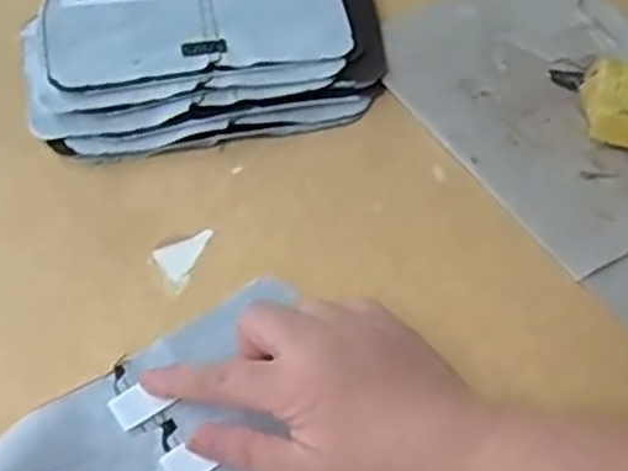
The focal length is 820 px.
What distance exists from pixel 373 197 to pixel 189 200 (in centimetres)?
10.9

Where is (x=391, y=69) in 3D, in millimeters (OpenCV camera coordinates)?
(52, -110, 542)

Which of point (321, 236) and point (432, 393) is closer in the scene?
point (432, 393)

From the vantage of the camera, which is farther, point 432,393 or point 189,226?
point 189,226

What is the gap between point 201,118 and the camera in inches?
19.91

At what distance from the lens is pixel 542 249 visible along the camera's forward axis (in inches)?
18.02

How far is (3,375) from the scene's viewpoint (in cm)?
41.5

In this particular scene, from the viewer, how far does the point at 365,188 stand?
0.49 m

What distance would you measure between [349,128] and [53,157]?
0.595 ft

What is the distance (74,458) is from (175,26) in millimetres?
297

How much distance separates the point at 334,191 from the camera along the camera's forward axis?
1.616ft

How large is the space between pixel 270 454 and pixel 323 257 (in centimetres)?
13.5

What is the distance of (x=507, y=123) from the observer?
51.7 cm

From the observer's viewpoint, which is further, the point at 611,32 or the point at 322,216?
the point at 611,32

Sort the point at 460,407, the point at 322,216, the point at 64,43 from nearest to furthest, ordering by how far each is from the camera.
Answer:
1. the point at 460,407
2. the point at 322,216
3. the point at 64,43

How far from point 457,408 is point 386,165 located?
188 millimetres

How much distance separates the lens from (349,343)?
37.8 cm

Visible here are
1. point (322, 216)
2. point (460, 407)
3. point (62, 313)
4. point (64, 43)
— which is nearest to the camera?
point (460, 407)

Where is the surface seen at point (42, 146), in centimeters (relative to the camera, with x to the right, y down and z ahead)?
(-16.5, -5.4, 50.3)

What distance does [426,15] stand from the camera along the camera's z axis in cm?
56.7

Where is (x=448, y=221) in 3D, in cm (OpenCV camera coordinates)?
(7.8, -0.8, 47.3)

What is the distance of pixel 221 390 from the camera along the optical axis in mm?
375

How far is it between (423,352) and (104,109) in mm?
259
